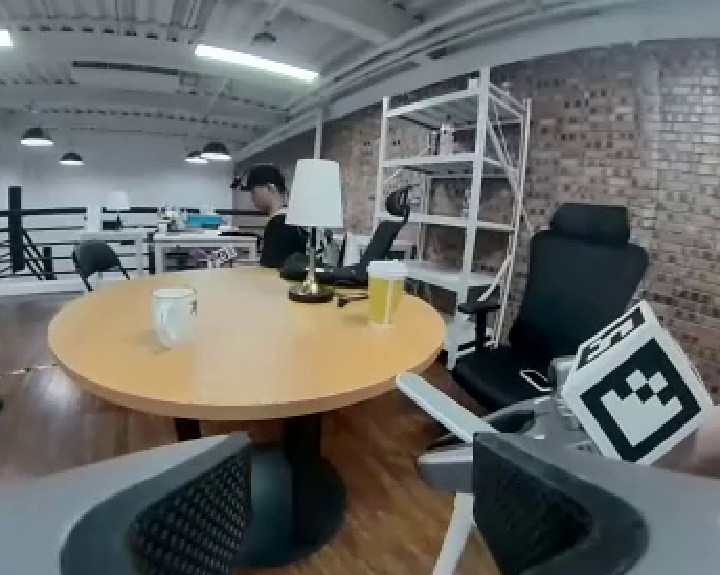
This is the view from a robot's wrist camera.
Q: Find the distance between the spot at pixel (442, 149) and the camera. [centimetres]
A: 210.6
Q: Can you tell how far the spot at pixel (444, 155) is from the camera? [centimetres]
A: 195.4
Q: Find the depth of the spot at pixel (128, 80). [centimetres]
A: 297.1
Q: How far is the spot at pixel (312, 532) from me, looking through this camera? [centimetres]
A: 78.8
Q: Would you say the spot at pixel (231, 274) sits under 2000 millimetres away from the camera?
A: yes
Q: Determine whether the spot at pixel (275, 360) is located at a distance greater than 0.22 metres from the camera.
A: yes
